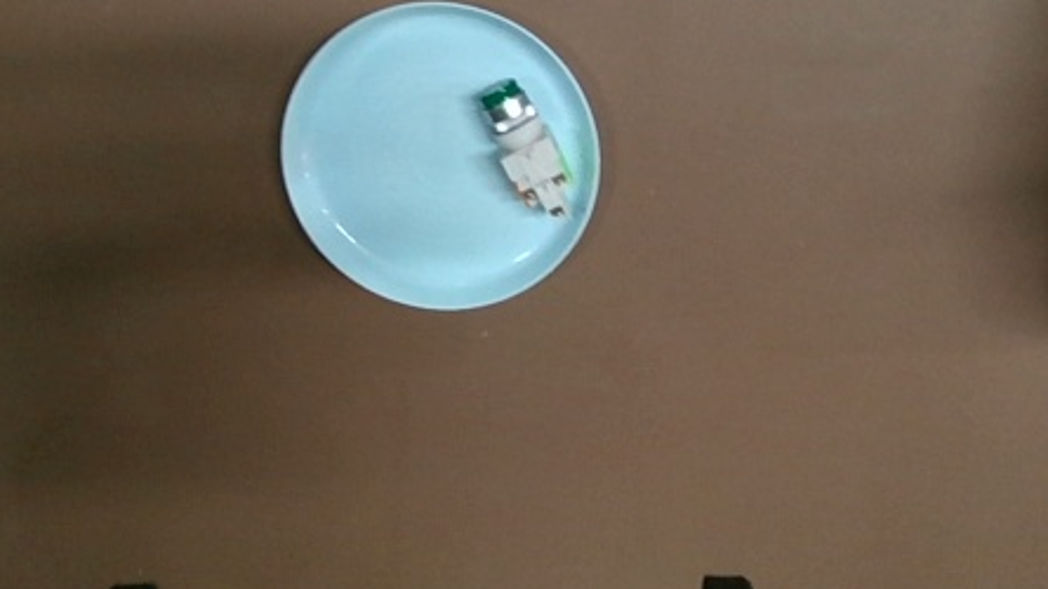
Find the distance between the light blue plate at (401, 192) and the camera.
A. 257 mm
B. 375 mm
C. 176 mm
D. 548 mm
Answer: D.
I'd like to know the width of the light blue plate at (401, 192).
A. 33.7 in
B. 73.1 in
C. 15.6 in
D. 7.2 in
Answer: D.
